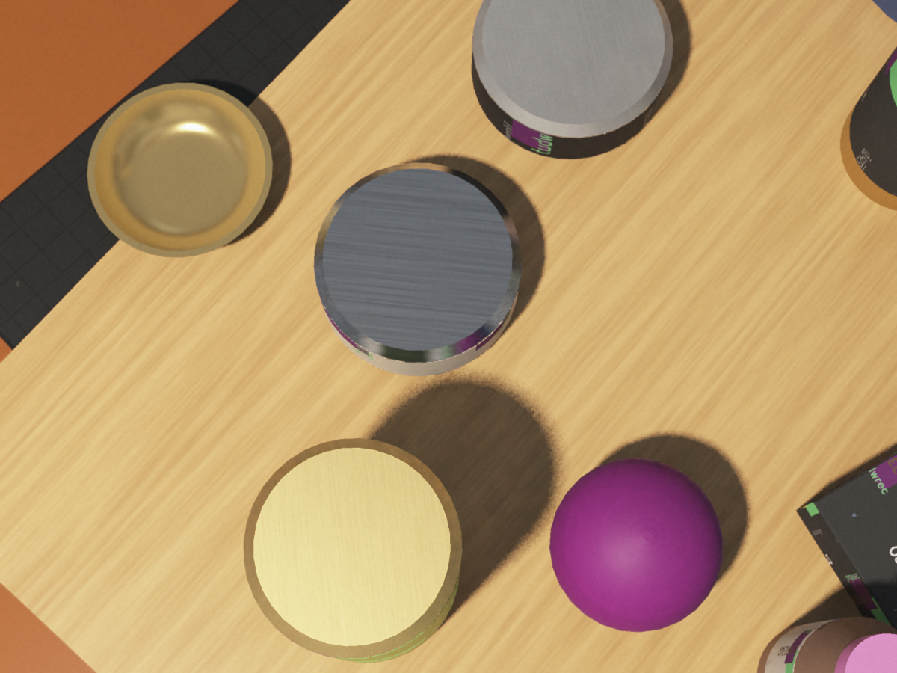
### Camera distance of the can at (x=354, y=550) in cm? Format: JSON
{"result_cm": 48.3}

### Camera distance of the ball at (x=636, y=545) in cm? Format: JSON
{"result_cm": 52.7}

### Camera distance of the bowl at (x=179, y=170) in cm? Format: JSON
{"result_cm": 62.6}

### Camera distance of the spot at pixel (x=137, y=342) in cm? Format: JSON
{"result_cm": 61.2}

